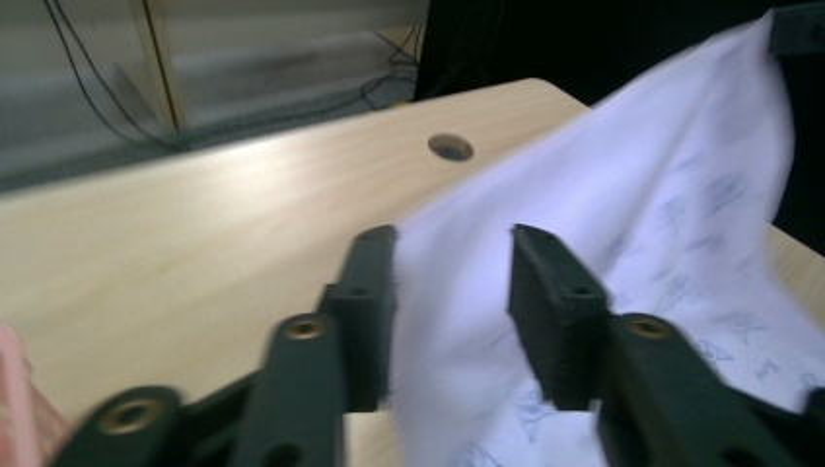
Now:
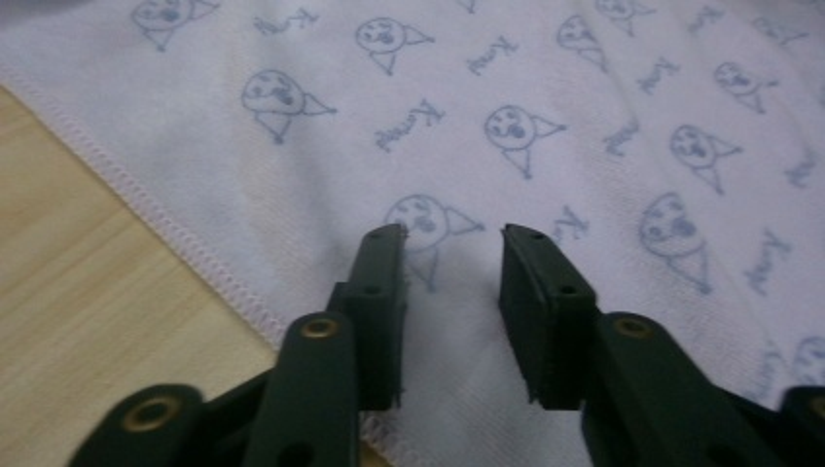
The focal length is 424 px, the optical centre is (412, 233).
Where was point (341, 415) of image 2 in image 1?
on the gripper
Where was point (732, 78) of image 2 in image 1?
out of view
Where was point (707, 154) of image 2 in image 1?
out of view
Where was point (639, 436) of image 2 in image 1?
on the gripper
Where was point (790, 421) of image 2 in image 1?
on the gripper
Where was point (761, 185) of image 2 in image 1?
out of view
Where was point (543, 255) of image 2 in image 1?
on the gripper
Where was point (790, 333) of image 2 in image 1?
out of view
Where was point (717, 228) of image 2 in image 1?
out of view
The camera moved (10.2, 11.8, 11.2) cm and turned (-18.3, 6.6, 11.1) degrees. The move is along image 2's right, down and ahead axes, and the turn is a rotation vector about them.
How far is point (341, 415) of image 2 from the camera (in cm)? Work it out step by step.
Same point in image 1: it moves with the camera, so can't triangulate
Estimated depth: about 5.1 cm
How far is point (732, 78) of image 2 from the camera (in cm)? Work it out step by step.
Same point in image 1: out of view, so can't triangulate
Estimated depth: about 21.9 cm
